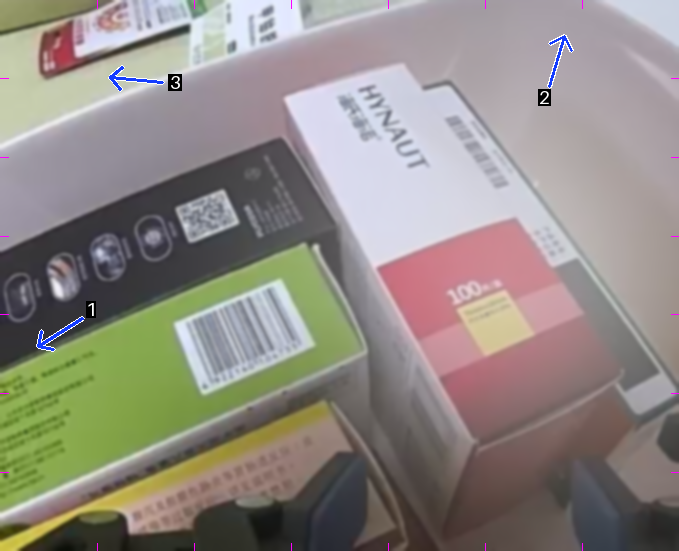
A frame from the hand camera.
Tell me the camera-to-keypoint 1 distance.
Keypoint 1 sits about 7.4 inches away.
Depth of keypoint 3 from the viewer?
16.6 inches, roughly.
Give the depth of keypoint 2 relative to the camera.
10.1 inches, roughly.
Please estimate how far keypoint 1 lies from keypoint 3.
Estimated: 11.1 inches.
